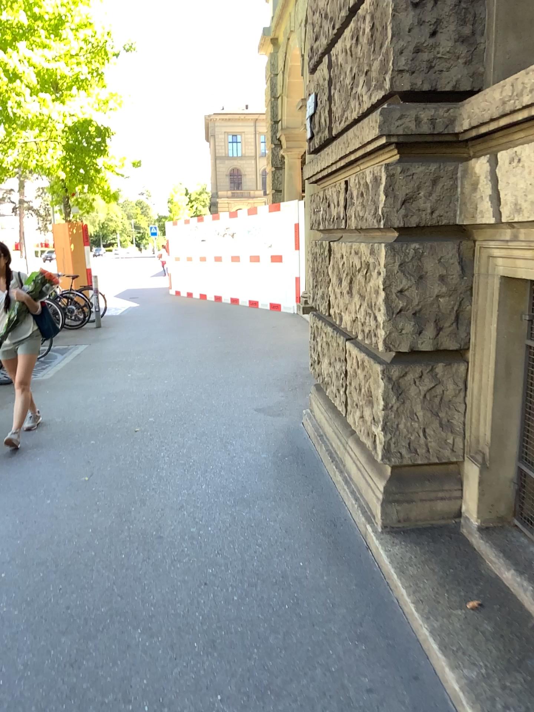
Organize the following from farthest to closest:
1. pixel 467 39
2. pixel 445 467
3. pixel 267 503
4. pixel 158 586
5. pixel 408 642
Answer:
1. pixel 267 503
2. pixel 445 467
3. pixel 158 586
4. pixel 467 39
5. pixel 408 642

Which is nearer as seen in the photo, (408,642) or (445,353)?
(408,642)

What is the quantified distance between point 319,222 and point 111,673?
266 centimetres

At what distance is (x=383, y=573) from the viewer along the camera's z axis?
2.37 meters

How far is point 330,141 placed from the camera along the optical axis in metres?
3.15

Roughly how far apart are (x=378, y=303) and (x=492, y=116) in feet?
2.69

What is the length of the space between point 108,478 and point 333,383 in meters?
1.49

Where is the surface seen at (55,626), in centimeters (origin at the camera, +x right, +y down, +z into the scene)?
(-80, 103, 224)

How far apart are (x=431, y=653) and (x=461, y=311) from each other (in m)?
1.30

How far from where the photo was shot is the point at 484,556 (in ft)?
7.58

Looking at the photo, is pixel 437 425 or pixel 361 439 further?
pixel 361 439

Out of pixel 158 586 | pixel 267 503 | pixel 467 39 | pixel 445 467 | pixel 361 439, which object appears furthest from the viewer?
pixel 267 503

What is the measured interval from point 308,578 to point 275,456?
1436 millimetres

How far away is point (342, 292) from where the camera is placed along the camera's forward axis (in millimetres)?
3164

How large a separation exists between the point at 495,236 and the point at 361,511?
1.44 meters

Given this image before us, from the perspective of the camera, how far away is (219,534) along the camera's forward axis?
9.38 ft

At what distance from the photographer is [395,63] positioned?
7.39 ft

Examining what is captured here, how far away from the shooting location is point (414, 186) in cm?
237

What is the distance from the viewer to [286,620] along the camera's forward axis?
2191mm

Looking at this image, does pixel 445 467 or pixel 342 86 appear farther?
pixel 342 86

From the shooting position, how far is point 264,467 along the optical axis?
367cm

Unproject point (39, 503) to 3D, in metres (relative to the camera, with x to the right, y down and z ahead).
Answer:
(-1.29, 0.84, 3.33)

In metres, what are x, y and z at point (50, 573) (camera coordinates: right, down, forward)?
(-0.96, 0.96, 2.61)
